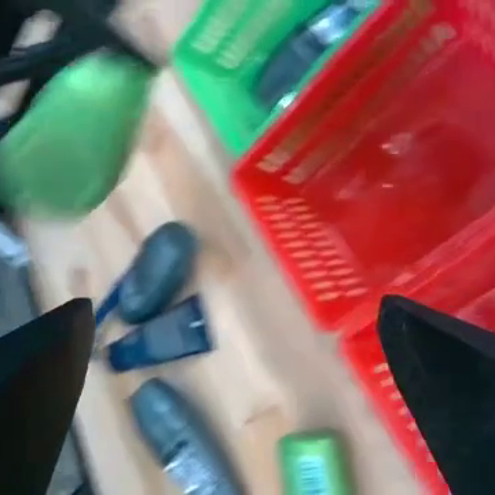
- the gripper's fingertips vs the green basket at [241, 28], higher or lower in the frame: lower
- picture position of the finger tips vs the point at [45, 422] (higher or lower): higher
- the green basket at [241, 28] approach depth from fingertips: 25.8 cm
